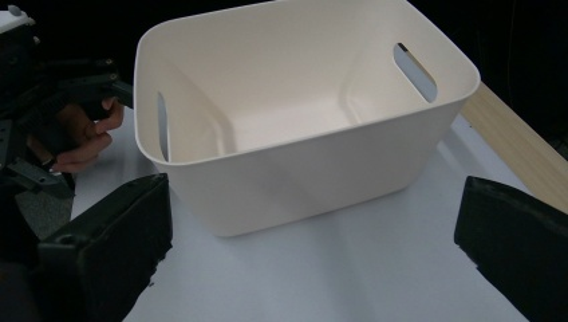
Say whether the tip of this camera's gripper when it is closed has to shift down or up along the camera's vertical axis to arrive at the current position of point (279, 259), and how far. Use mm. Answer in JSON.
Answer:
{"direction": "down", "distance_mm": 93}

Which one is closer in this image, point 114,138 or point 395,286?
point 395,286

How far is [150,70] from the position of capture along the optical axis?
0.888ft

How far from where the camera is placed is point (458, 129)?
0.39 m

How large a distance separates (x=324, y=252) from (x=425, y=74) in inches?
12.47

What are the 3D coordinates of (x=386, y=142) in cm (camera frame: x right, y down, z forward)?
(8.1, -1.4, 22.8)

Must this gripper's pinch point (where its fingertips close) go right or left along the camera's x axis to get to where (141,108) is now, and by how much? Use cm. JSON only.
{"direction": "left", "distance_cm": 11.8}

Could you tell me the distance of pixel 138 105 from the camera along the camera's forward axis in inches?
8.60

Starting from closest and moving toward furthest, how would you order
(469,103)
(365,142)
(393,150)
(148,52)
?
(365,142), (393,150), (148,52), (469,103)

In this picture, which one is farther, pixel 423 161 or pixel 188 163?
pixel 423 161

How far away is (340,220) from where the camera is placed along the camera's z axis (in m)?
0.32

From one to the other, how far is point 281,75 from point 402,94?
0.480 feet

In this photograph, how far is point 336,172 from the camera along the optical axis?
0.800 feet

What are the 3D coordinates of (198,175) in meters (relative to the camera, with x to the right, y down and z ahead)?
(-0.056, 0.009, 0.193)

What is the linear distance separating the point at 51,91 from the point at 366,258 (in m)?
0.33

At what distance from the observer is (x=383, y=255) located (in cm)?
29.1

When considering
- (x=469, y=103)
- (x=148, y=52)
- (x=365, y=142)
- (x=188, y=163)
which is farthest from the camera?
(x=469, y=103)

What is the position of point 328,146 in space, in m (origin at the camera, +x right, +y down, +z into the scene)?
(0.032, -0.010, 0.208)

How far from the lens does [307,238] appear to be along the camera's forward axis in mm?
305

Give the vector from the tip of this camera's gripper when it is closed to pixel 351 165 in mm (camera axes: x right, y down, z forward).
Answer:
(47, -3, 128)

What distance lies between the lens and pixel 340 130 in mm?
196

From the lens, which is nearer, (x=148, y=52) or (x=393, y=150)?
(x=393, y=150)

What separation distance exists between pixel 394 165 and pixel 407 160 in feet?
0.04

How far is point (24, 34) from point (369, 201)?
34.4cm

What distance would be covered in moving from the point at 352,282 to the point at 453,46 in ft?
0.76

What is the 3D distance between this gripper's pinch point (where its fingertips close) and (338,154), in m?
0.11

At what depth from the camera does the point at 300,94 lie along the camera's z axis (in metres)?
0.40
